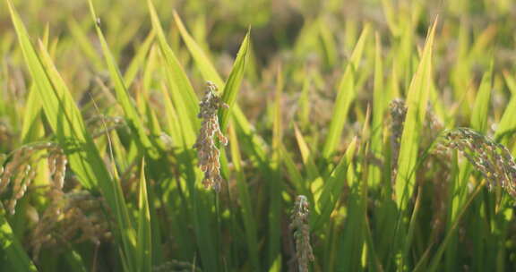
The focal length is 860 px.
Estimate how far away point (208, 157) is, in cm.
101.3
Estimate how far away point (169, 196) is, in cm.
141.4
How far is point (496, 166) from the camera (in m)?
1.113
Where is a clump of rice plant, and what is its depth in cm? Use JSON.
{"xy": [208, 138], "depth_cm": 101.6}
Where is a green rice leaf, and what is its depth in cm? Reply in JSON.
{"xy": [415, 124], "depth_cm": 127.7}
